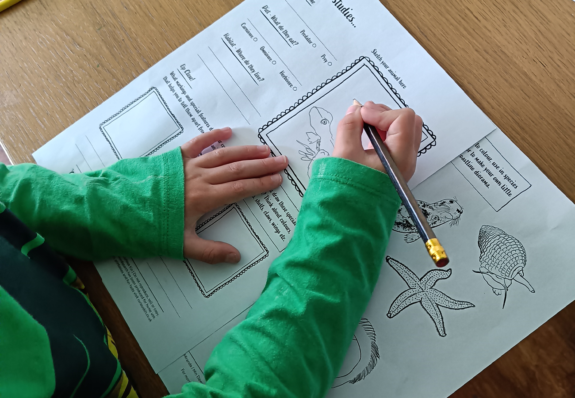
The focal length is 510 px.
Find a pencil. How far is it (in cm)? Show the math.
Pixel: (406, 196)
Edge pixels: (354, 99), (443, 266)
Size in the image = √((443 - 354)² + (266 - 99)²) = 189 px
Actual size ≈ 13.7 cm
Depth = focal length × actual size / size in the image = 510 × 13.7 / 189 = 37.0 cm
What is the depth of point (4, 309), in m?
0.327
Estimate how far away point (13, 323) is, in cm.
32.7
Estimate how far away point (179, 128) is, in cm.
47.2
